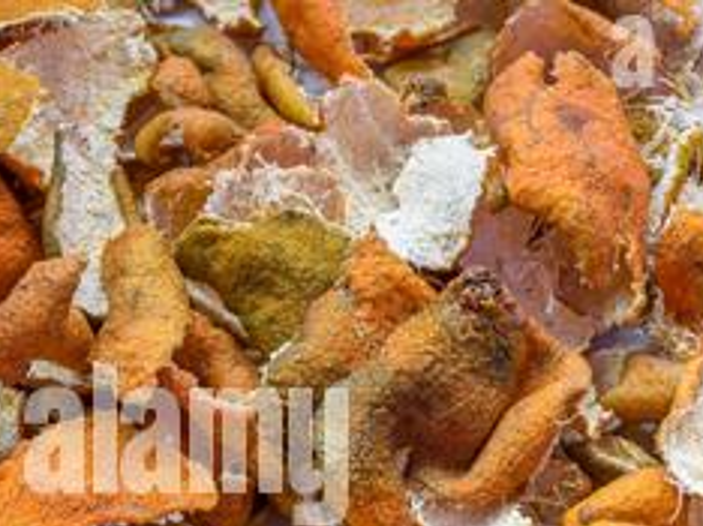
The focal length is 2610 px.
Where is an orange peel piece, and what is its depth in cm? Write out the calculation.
Pixel: (575, 166)
Edge pixels: (527, 55), (635, 299)
Apparent span = √((635 − 527)² + (299 − 55)²) = 267 px
Actual span ≈ 4.4 cm
Distance from the camera = focal length × actual span / apparent span = 2610 × 4.4 / 267 = 43.0 cm
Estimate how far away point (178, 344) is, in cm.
41.1
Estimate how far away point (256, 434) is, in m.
0.413
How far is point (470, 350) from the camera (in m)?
0.413
